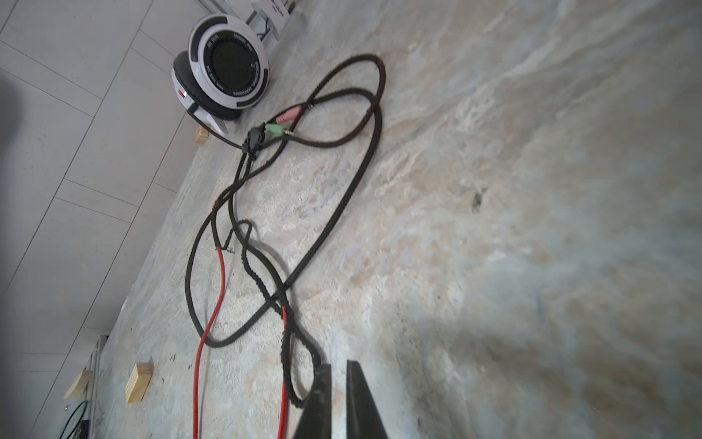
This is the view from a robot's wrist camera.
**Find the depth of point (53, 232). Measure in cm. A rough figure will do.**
Roughly 48 cm.

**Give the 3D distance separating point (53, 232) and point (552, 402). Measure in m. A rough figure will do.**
Roughly 0.75 m.

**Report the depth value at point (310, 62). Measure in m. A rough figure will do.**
Roughly 0.29 m.

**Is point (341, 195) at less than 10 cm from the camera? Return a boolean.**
False

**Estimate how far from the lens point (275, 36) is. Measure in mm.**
Roughly 351 mm.

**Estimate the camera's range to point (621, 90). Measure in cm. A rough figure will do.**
Roughly 9 cm.

